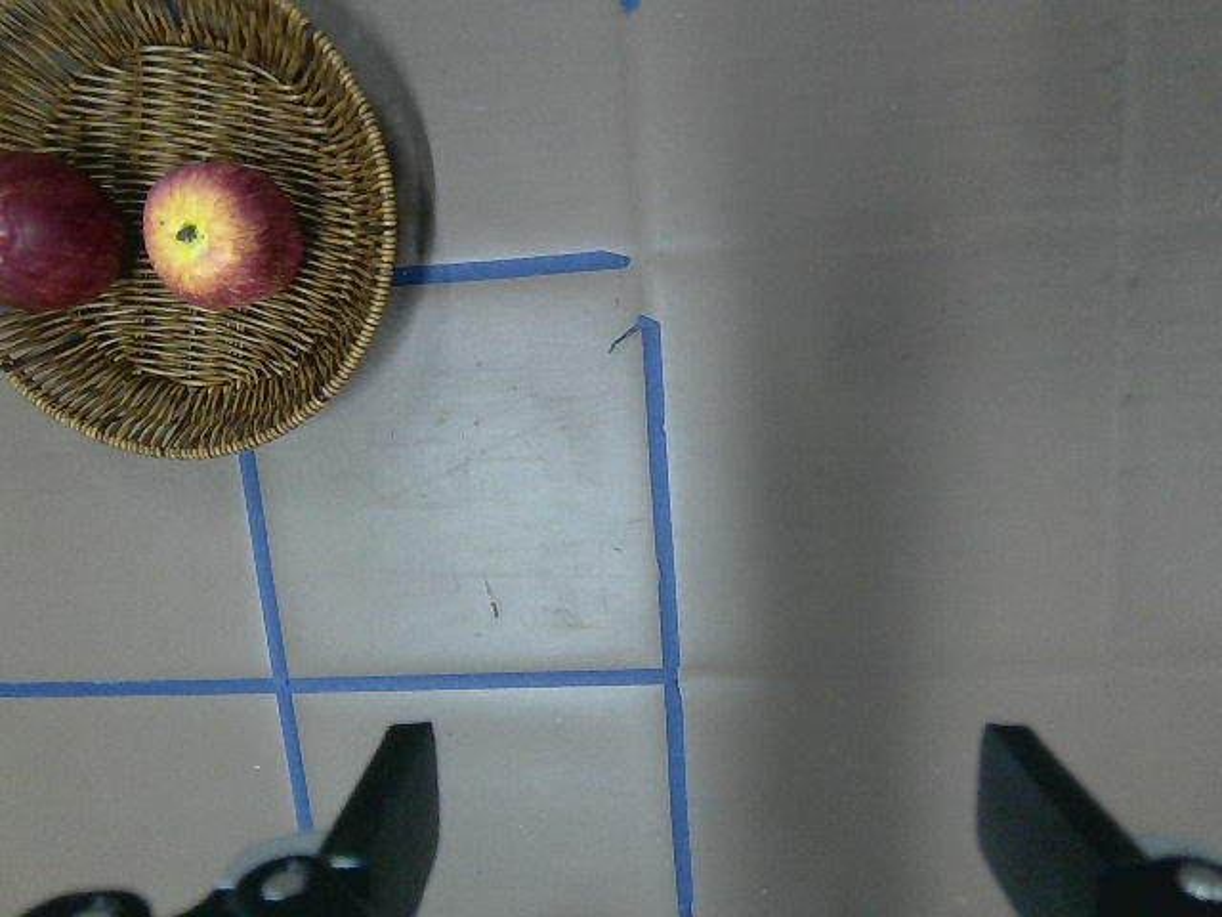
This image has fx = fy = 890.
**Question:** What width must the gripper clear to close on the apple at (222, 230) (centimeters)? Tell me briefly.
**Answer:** roughly 7.1 centimetres

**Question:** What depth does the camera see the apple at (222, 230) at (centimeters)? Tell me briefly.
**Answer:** Approximately 41.1 centimetres.

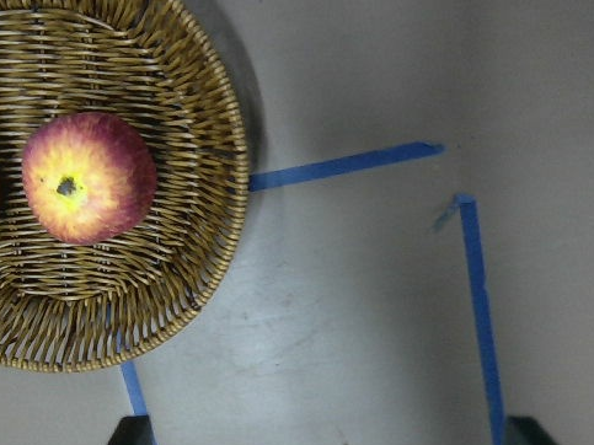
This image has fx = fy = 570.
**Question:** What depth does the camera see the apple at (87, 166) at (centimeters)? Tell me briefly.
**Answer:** Approximately 28.4 centimetres.

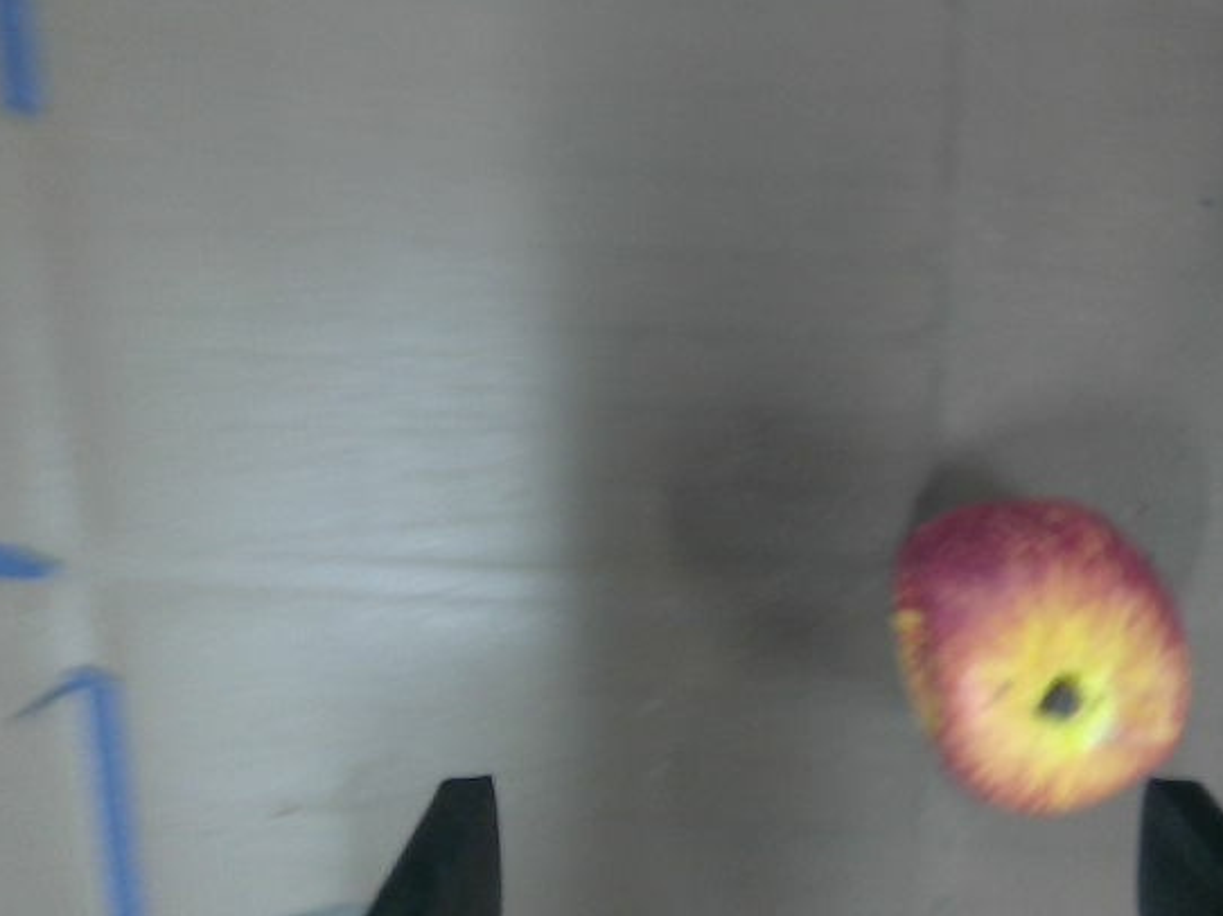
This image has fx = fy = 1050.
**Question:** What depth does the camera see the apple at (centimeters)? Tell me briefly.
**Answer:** Approximately 21.3 centimetres.

